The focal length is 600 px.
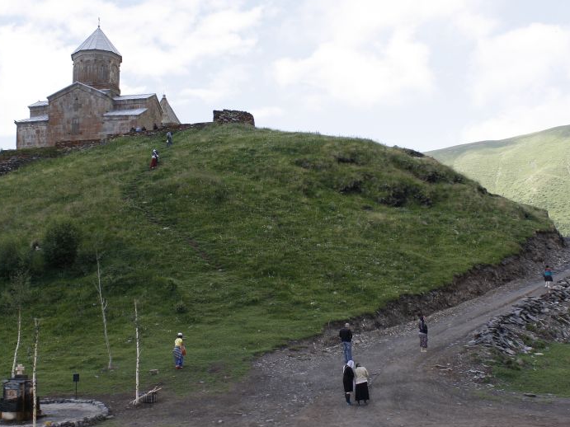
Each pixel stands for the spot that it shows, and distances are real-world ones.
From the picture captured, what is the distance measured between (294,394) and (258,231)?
21.6 m

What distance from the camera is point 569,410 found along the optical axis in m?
17.4

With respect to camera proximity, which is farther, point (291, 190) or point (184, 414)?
point (291, 190)

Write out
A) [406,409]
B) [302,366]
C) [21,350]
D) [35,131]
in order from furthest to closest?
[35,131], [21,350], [302,366], [406,409]

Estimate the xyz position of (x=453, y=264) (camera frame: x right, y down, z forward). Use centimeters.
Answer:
(1053, 318, 3787)

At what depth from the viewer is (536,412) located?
56.7 feet

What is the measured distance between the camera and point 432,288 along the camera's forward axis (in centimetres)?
3449

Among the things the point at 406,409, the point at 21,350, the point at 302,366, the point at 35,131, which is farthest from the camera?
the point at 35,131

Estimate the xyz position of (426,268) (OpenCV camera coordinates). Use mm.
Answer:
(8662, 3376, 37139)

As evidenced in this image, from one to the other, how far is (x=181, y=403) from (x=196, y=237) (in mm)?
20993

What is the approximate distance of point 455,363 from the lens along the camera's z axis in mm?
22596

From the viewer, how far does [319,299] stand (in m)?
32.6

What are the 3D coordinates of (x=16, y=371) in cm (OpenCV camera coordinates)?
(-975, 573, 2173)

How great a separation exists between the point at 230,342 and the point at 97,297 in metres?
10.8

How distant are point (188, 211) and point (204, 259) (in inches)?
309

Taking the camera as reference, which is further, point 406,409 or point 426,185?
point 426,185

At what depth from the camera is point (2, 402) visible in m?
19.3

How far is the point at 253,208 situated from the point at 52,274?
14977mm

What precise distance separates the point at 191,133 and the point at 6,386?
48698 millimetres

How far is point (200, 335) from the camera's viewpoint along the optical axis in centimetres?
2859

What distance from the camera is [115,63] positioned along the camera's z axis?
77111 millimetres

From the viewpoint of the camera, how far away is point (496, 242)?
42.2m

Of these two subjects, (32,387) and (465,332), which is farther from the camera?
(465,332)
